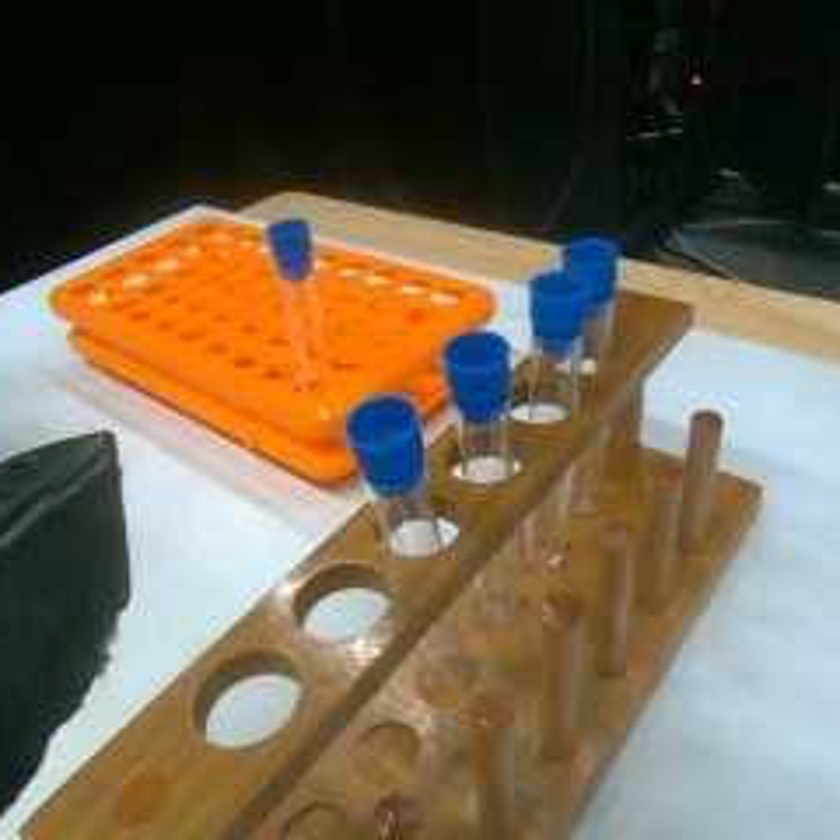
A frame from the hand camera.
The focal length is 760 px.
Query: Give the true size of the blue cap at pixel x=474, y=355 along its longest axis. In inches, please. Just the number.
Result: 0.9
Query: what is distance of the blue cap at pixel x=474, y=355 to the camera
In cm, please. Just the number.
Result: 18.7
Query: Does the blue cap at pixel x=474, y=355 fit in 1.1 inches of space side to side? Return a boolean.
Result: True
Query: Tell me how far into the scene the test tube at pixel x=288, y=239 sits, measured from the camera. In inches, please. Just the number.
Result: 10.9
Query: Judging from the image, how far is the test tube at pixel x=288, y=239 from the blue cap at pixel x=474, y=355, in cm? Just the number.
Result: 11.9
